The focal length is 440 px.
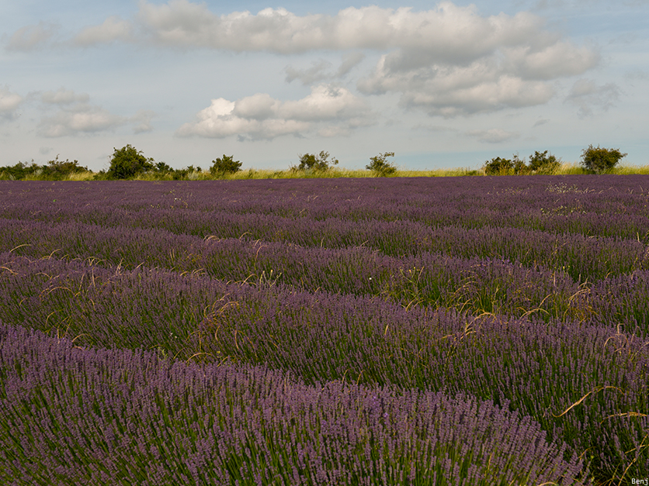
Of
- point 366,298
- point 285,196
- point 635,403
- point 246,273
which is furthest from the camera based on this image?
point 285,196

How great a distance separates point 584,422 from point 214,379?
3.85 feet

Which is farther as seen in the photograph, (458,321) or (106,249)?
(106,249)

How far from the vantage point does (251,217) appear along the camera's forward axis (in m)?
5.58

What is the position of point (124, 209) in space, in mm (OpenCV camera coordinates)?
(-3337, -558, 7401)

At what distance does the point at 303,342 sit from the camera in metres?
1.93

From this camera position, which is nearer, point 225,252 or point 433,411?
point 433,411

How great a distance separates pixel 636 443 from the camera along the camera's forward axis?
1260 millimetres

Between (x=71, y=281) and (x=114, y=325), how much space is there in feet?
2.56

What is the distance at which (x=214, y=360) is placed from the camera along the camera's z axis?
6.82 feet

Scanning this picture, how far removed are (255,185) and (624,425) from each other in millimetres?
14396

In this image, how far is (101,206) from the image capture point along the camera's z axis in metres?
7.87

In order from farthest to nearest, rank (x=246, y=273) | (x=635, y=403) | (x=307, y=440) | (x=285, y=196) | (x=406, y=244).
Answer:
(x=285, y=196)
(x=406, y=244)
(x=246, y=273)
(x=635, y=403)
(x=307, y=440)

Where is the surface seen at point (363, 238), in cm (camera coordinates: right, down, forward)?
(39, -5, 430)

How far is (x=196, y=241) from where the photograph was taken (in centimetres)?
437

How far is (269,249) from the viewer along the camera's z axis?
366cm

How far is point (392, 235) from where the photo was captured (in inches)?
167

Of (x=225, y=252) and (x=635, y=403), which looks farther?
(x=225, y=252)

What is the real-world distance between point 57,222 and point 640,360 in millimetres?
7101

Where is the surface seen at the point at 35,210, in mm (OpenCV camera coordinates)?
(-4951, -559, 7617)

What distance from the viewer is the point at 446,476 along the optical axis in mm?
978

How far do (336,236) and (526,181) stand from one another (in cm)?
1147

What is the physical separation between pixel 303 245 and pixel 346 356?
273 cm
